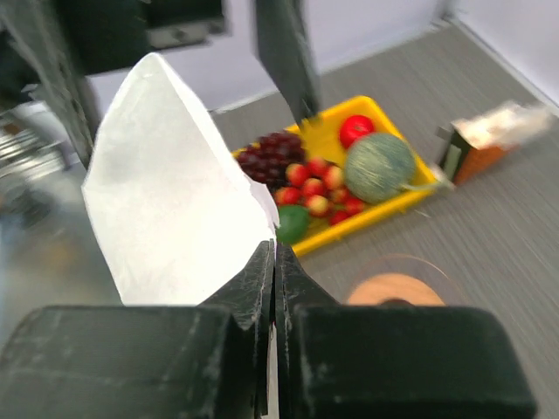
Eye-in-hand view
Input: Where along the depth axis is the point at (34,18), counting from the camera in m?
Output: 0.125 metres
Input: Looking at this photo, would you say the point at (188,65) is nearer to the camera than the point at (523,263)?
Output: no
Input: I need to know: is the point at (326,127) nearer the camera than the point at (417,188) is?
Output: no
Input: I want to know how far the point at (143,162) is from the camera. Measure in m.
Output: 0.149 metres
